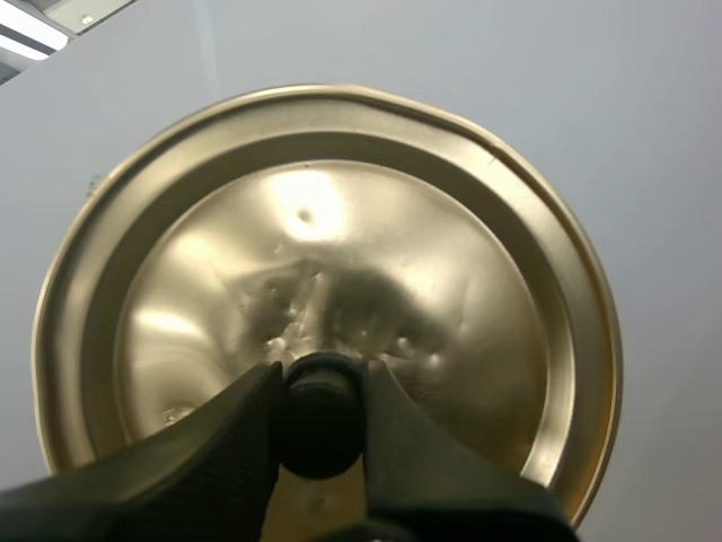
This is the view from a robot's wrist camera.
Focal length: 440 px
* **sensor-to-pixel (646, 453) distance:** 44.3 cm
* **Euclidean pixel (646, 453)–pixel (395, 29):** 46.4 cm
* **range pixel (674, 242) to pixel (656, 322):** 7.6 cm
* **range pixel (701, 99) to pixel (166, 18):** 41.3 cm
